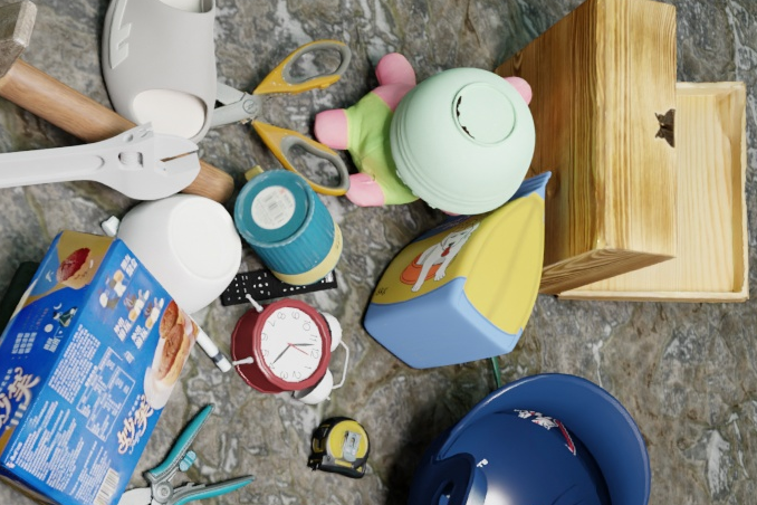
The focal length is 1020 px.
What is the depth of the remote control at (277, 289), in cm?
105.0
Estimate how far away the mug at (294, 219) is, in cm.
99.2
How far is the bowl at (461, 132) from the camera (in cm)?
101.5
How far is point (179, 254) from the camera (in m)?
0.921
